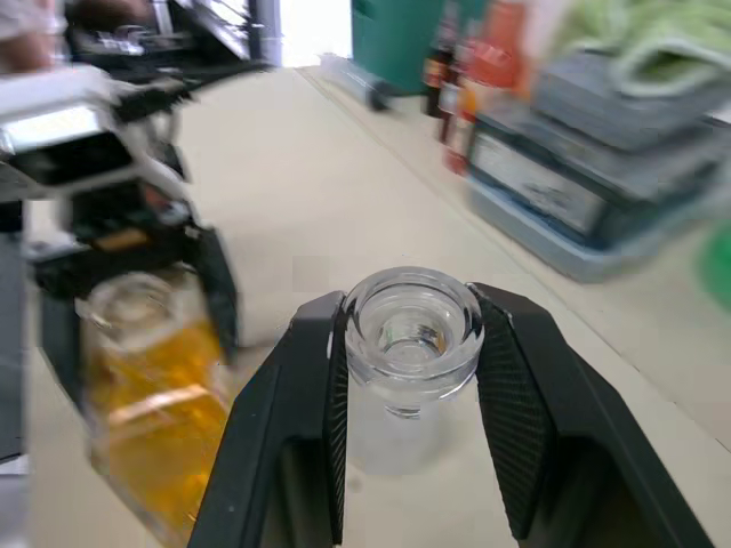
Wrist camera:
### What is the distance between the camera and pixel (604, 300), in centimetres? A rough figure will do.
about 38cm

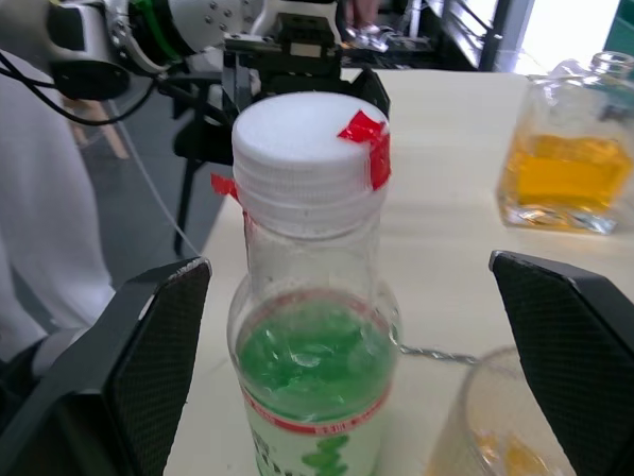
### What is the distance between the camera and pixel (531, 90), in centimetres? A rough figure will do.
about 35cm

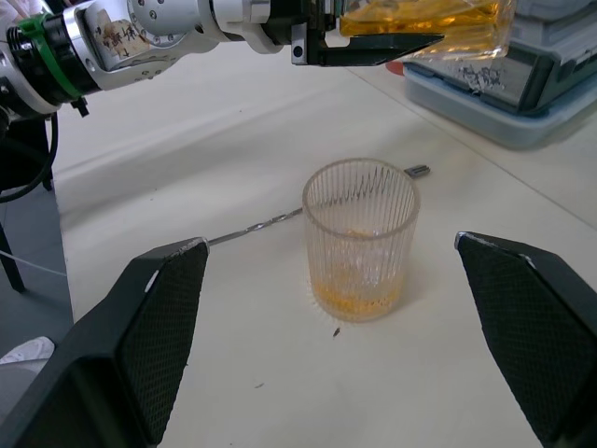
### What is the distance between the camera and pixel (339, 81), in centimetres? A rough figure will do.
about 49cm

